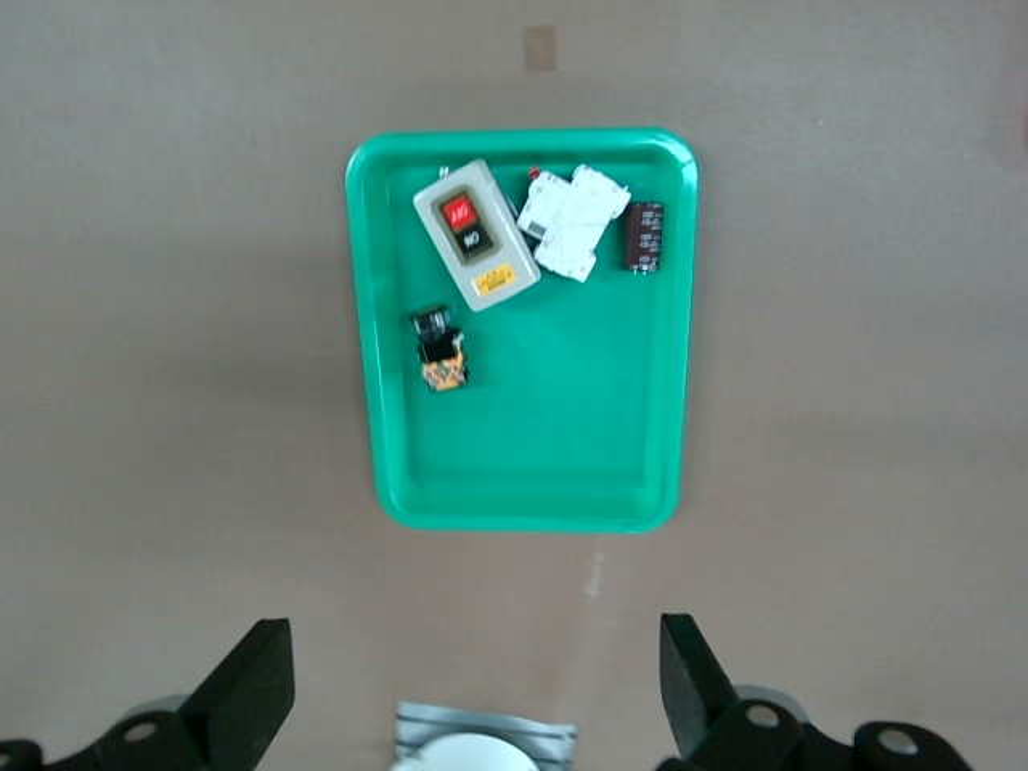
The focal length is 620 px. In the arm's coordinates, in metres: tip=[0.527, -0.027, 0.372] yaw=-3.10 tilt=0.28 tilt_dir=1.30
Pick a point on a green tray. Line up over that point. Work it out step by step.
Green tray: pixel (558, 437)
Where the gripper would land: (543, 311)
Offset right in the image ~ 0.012 m
Offset up in the image ~ -0.114 m
Image right, in the arm's axes = (cos(yaw), sin(yaw)) = (cos(-3.10), sin(-3.10)) = (-0.999, -0.042)
Image up, in the arm's axes = (-sin(yaw), cos(yaw)) = (0.042, -0.999)
Move = offset right * image right + offset up * image up = 0.012 * (-0.999, -0.042) + (-0.114) * (0.042, -0.999) = (-0.017, 0.113) m
Goal = tip + move = (0.527, -0.027) + (-0.017, 0.113) = (0.510, 0.086) m
Distance to move = sqrt((-0.017)**2 + 0.113**2) = 0.114 m
Lined up before the move (within 0.02 m)? 0.114 >= 0.02, so no
